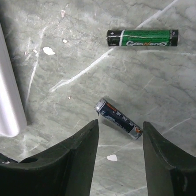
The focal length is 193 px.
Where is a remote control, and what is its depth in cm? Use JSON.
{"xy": [2, 61], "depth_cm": 13.1}
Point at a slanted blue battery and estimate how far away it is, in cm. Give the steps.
Location: (119, 118)
Edges: (97, 103), (139, 137)
Apparent size = sqrt((139 - 97)^2 + (137 - 103)^2) = 54 px
Physical size ≈ 4.4 cm
Distance = focal length * physical size / apparent size = 193 * 4.4 / 54 = 15.7 cm
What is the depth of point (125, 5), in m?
0.11
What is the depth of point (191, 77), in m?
0.13
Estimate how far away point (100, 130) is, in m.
0.16
